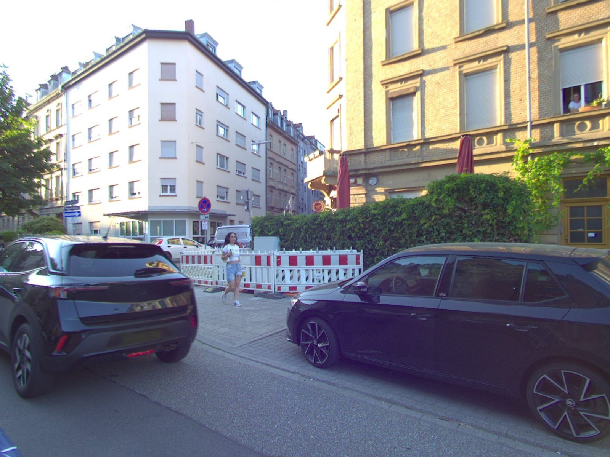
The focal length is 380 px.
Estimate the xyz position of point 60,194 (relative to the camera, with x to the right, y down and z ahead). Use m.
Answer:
(-25.10, -3.37, 37.40)

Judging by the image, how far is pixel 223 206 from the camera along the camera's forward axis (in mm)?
33486

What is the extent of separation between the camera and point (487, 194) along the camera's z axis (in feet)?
24.5

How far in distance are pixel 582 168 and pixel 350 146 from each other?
27.4 ft

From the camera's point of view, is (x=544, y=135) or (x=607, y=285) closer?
(x=607, y=285)

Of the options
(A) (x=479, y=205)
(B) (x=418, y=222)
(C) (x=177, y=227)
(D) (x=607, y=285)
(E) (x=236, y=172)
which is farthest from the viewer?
(E) (x=236, y=172)

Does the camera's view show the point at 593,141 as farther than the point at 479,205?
Yes

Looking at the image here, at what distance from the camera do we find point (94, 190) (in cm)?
3328

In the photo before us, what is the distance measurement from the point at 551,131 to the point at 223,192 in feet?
84.7

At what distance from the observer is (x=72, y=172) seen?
118ft

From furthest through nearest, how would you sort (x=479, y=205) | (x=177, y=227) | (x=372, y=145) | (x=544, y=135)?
(x=177, y=227), (x=372, y=145), (x=544, y=135), (x=479, y=205)

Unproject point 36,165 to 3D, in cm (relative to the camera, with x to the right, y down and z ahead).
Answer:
(-1475, -338, 1997)

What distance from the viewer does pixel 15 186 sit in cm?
1812

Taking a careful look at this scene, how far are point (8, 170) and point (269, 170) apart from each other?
28.9m

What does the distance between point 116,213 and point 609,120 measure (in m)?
30.9

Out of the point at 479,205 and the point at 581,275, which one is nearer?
the point at 581,275

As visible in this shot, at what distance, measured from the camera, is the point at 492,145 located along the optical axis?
552 inches

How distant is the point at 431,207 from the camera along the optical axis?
8151 millimetres

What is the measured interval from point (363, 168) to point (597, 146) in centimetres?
791

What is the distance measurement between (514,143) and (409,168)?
3703mm

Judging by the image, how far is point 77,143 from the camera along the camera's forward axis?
3616cm

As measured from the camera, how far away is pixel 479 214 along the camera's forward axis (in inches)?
300

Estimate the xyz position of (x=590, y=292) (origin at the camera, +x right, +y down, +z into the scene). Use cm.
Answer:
(217, 48, 306)
